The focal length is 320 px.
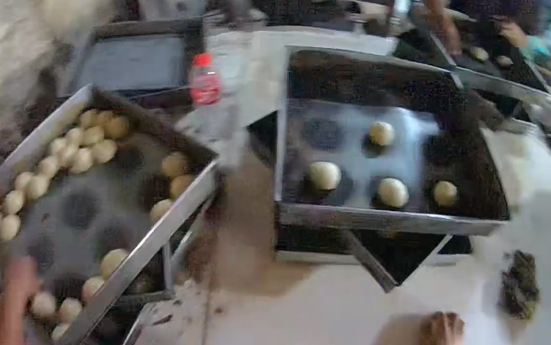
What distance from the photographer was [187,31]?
3.038 ft

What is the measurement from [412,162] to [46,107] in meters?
0.98

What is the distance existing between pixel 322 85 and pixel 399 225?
323 millimetres

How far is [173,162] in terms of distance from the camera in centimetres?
55.8

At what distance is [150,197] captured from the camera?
51.9 cm

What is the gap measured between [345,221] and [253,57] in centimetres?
62.8

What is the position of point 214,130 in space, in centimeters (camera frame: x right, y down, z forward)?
(-14.7, -10.4, 77.2)

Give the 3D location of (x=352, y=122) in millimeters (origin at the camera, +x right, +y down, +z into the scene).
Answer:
(149, -100, 610)

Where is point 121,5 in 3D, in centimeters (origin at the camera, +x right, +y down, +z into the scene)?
(-61.5, -72.1, 107.9)

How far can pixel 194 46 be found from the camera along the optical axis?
88.2cm

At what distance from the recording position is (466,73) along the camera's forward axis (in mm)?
716

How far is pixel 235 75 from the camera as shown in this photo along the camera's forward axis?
0.87 m

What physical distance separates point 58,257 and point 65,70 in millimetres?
673

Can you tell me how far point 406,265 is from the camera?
1.598 feet

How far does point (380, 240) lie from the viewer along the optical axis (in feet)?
1.64

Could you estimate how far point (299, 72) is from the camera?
2.108ft

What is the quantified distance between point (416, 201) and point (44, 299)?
0.65m

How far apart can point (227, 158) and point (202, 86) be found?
173 millimetres
